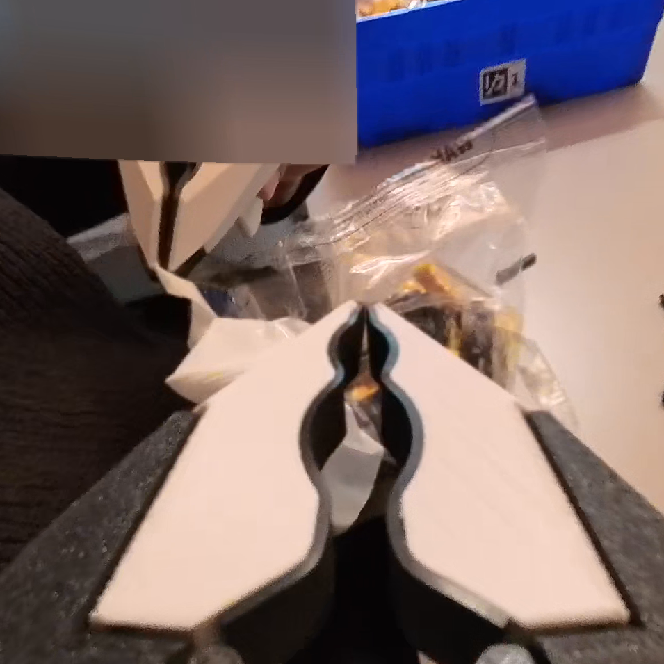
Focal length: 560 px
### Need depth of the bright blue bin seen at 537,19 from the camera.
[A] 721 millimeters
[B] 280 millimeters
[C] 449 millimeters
[C]

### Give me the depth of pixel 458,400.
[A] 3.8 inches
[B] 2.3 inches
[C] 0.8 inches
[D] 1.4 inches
[A]

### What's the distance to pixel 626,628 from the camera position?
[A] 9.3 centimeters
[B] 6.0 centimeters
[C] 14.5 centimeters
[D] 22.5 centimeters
[B]

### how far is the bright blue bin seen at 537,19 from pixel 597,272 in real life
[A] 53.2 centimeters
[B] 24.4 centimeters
[B]

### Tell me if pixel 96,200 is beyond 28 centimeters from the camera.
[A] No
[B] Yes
[B]

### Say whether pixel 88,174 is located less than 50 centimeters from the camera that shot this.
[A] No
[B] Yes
[B]

